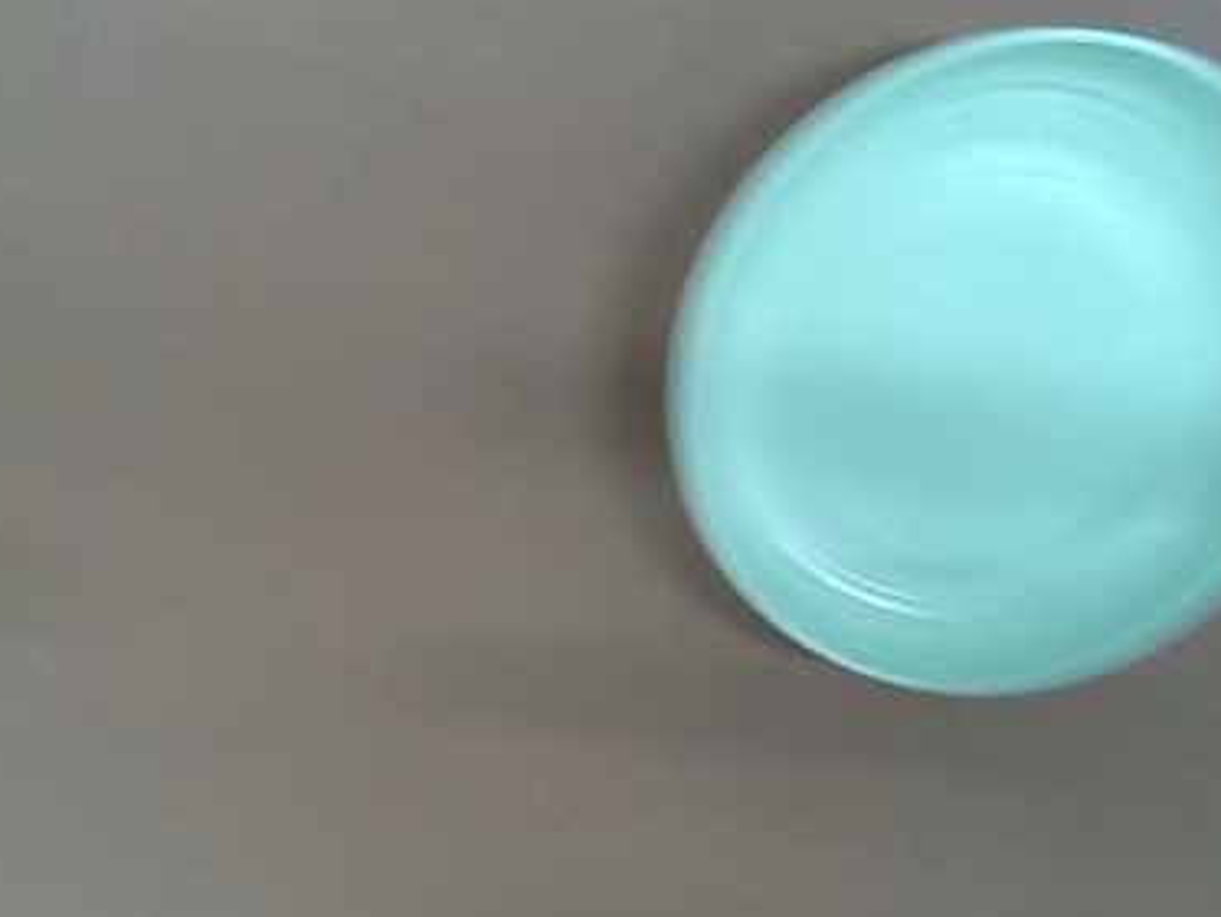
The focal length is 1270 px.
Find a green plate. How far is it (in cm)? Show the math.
Position in the image: (1019, 342)
Opposite edges: (1016, 31), (1016, 689)
Apparent size = 689 − 31 = 658 px
True size ≈ 19.8 cm
Distance = focal length × true size / apparent size = 1270 × 19.8 / 658 = 38.2 cm
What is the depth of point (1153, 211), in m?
0.370
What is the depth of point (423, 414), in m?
0.402
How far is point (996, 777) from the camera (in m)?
0.449
